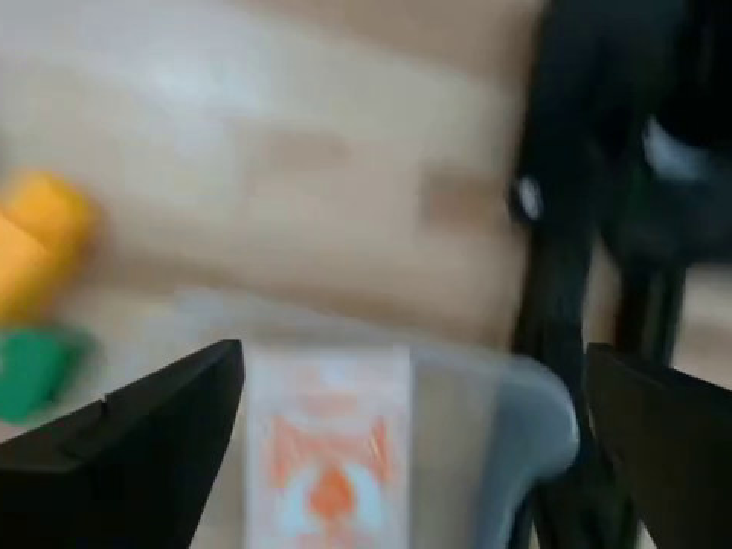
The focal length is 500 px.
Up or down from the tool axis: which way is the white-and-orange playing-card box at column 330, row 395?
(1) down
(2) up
1
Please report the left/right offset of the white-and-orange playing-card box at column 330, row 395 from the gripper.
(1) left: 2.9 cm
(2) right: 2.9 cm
1
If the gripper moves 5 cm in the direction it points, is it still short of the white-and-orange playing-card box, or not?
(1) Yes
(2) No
1
